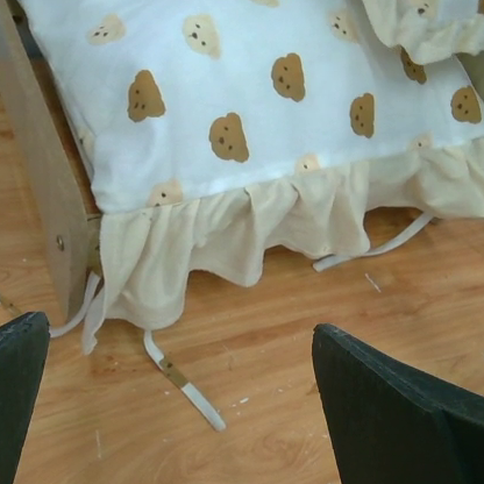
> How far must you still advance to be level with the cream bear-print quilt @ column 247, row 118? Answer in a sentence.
The fingertips would come level with the cream bear-print quilt @ column 247, row 118 after a forward move of 25.2 centimetres.
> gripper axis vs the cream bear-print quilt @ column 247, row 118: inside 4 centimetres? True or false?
False
